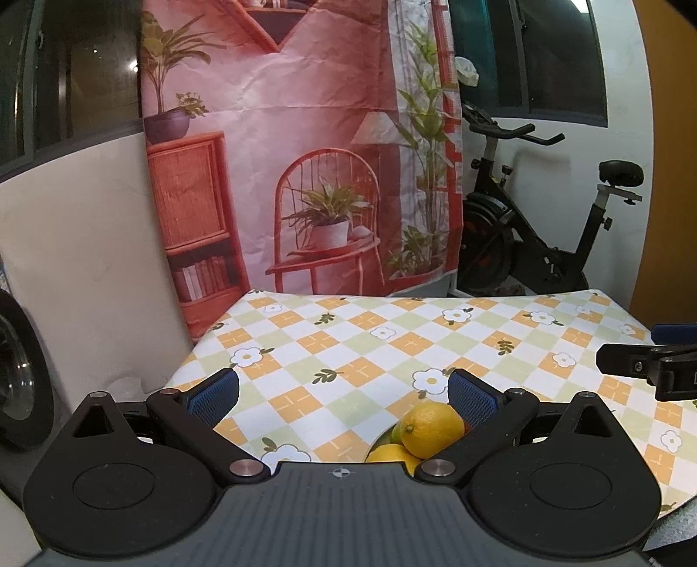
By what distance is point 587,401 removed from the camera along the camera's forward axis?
0.239 feet

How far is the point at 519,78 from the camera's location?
128.0 cm

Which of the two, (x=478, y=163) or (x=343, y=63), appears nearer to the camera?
(x=343, y=63)

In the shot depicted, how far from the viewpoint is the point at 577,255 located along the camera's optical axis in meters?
1.068

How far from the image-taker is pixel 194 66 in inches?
25.07

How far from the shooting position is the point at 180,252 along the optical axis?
2.616 ft

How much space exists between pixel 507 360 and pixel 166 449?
19.61 inches

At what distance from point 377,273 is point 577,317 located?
0.797 meters

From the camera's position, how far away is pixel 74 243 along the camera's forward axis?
81.5cm

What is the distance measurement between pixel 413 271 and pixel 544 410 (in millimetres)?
1311

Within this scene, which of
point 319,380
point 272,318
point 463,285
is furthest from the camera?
point 463,285

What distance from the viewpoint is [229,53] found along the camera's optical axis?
673mm

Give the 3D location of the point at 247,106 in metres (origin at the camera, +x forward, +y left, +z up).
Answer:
(0.765, 0.261, 0.519)

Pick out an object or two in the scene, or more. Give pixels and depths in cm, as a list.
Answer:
- checked tablecloth (349, 349): 52.4 cm
- lemon (431, 430): 25.4 cm

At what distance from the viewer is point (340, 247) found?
3.638 ft

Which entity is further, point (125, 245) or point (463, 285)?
point (463, 285)

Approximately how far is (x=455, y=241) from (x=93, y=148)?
60.50 inches

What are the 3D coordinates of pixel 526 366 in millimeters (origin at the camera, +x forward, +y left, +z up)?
(433, -281, -109)
